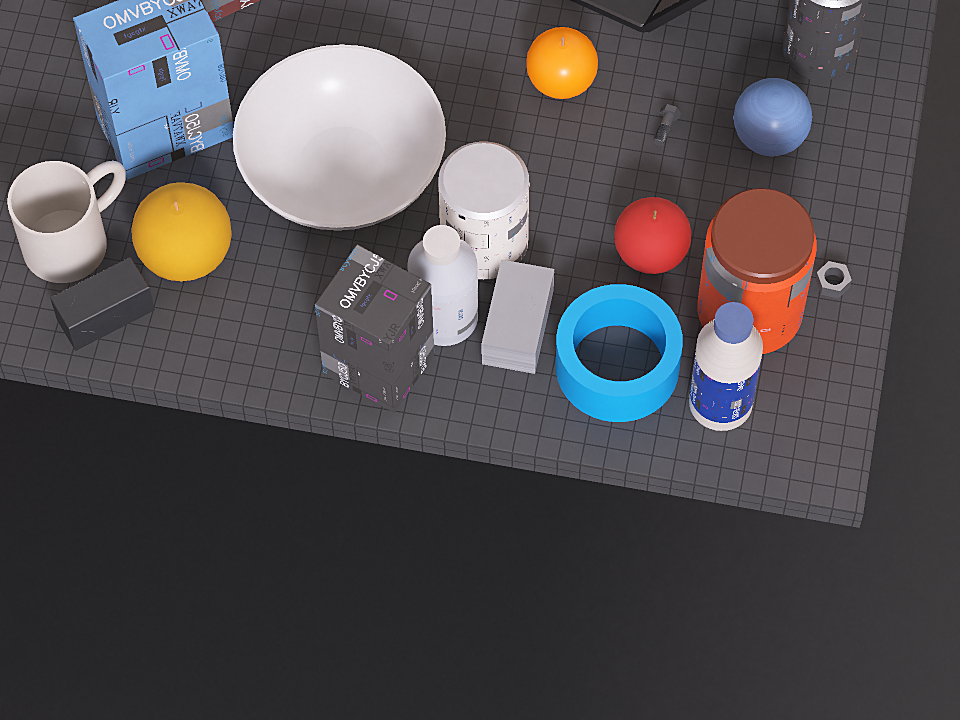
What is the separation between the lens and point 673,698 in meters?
3.19

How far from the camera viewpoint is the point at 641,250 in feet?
7.69

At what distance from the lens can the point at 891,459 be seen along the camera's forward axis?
3316 millimetres

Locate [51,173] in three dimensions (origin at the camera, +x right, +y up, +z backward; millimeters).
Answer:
(-357, 155, -2359)

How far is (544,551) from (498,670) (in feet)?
0.51

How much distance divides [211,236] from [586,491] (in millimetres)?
1057

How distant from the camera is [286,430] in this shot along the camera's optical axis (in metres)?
3.34

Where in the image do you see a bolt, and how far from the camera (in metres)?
[666,123], 2.439 metres

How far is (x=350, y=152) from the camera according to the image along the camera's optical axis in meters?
2.44

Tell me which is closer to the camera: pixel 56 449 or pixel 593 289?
pixel 593 289

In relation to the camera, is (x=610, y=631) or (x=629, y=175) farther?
(x=610, y=631)

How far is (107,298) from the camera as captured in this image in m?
2.33

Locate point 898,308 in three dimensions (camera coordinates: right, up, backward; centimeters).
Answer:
(50.3, 6.2, -340.6)

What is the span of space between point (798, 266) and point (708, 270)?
0.258ft

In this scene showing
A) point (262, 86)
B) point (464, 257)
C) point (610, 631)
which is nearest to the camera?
point (464, 257)

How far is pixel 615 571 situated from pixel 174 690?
520 millimetres

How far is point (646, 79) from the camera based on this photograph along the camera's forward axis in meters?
2.47

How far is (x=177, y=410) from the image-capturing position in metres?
3.35
